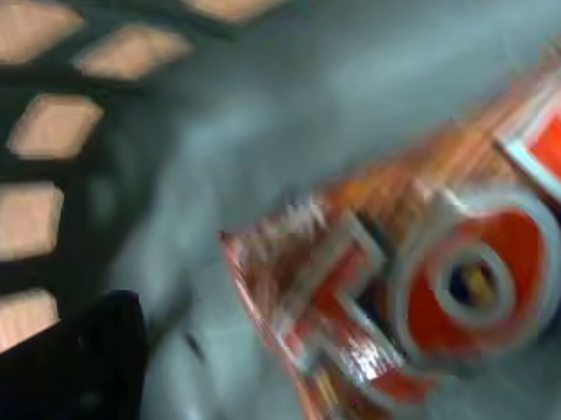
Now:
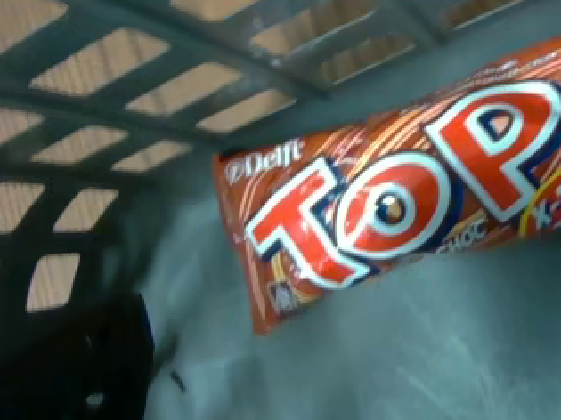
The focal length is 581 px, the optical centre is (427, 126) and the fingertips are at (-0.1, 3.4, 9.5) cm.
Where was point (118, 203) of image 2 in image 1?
[104, 121]
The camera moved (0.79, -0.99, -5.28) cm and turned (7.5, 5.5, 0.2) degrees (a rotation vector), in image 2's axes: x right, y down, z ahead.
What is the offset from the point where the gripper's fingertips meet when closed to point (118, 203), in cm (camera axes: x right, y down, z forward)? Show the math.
Match in image 1: (104, 121)
Lens distortion: small
Corrected for the turn = (104, 121) rotated by (-7.5, -5.5, -0.2) degrees = (24, 201)
Disparity in x = 24 - 118 = -94 px
Pixels from centre = 24 - 427 = -403 px
Depth = (focal length × move right - pixels from centre × move ahead) / disparity = (581 × 0.79 - (-403) × (-5.28)) / (-94) = (458.99 - 2127.84) / (-94) = -1668.85 / (-94) = 17.8 cm
Right of the camera = (x - centre x) × depth / focal length = (118 - 427) × 17.8 / 581 = -9.5 cm
Down from the camera = (y - centre y) × depth / focal length = (203 - 126) × 17.8 / 581 = 2.4 cm
From the fingertips = (right, down, depth) - fingertips = (-9.5, 2.4, 17.8) - (-0.1, 3.4, 9.5) = (-9.4, -1.0, 8.3) cm
Between the fingers? no
